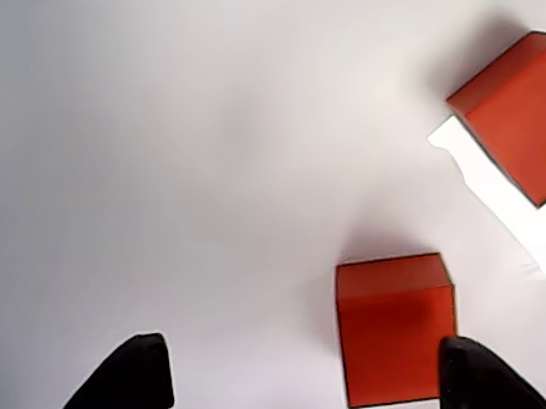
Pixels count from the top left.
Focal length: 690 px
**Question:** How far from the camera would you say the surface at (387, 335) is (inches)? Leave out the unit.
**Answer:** 5.1

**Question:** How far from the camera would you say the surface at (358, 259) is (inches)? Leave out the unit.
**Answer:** 5.7

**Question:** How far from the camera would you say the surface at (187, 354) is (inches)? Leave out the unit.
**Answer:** 6.0

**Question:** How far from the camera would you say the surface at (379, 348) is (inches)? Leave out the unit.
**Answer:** 5.1

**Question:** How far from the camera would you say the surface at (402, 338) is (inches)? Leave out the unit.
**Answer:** 5.0

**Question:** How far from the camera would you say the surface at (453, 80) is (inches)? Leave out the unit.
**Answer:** 5.4

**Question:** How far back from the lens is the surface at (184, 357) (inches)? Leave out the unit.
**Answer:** 6.0

